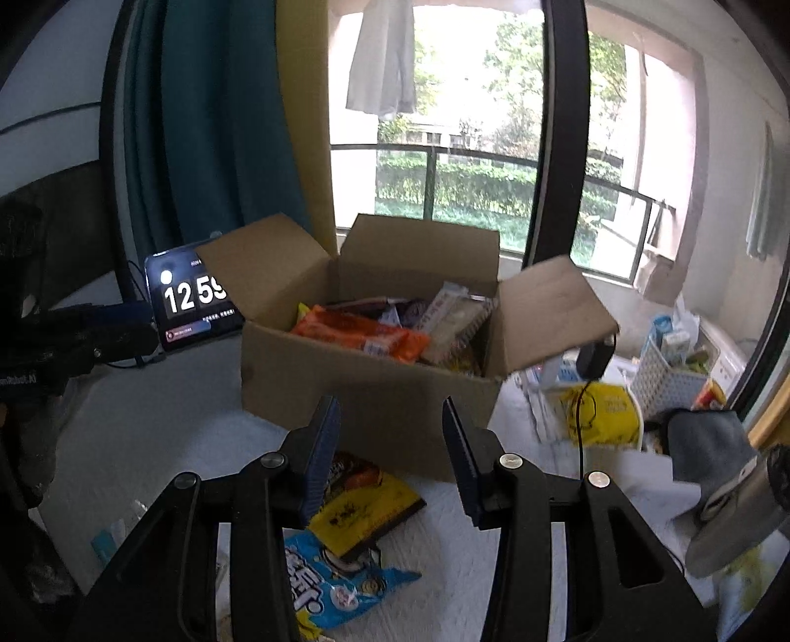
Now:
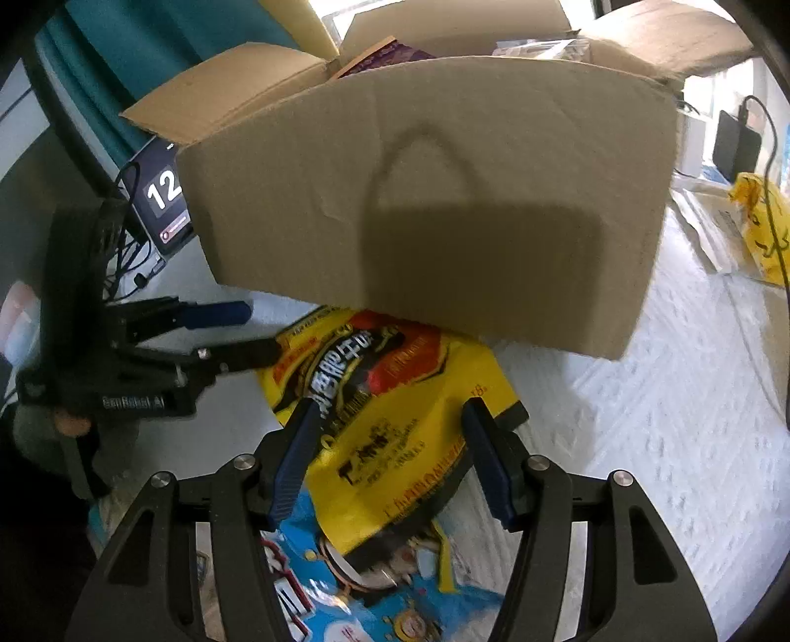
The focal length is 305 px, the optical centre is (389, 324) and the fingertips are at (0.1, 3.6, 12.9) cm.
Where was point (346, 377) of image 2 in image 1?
[333, 481]
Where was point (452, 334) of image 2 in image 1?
[384, 470]
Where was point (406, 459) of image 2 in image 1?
[366, 517]
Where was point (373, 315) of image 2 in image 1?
[344, 453]
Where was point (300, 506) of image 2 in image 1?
[309, 538]
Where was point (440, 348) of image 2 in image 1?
[380, 473]
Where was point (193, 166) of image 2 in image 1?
[250, 340]
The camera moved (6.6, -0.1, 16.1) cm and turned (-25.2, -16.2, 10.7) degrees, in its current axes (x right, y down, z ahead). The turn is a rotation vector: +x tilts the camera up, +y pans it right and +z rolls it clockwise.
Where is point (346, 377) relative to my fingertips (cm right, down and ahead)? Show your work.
In image 1: (333, 481)
Lens distortion: significant, but it mostly cancels in the depth
Corrected for the turn = (333, 481) rotated by (25.2, 16.2, -10.7) degrees = (437, 334)
Disparity in x = 437 − 346 = 91 px
Pixels from centre = 437 − 389 = 48 px
Depth = (focal length × move right − pixels from centre × move ahead) / disparity = (305 × 6.6 − 48 × 16.1) / 91 = (2013 − 772.8) / 91 = 1240.2 / 91 = 13.6 cm
Right of the camera = (x − centre x) × depth / focal length = (346 − 389) × 13.6 / 305 = -1.9 cm
Down from the camera = (y − centre y) × depth / focal length = (377 − 324) × 13.6 / 305 = 2.4 cm
From the fingertips = (right, down, depth) − fingertips = (-1.9, 2.4, 13.6) − (0.1, 3.6, 12.9) = (-2.0, -1.2, 0.7) cm
Would closing now pinch that exact spot? maybe
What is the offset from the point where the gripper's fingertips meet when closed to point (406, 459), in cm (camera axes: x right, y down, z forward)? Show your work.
In image 1: (366, 517)
Lens distortion: too large to triangulate
Estimated depth ≈ 11.0 cm
Right of the camera ≈ 0.7 cm
Down from the camera ≈ 5.2 cm
From the fingertips = (right, down, depth) − fingertips = (0.7, 5.2, 11.0) − (0.1, 3.6, 12.9) = (0.6, 1.6, -1.9) cm
Would closing now pinch that exact spot? maybe
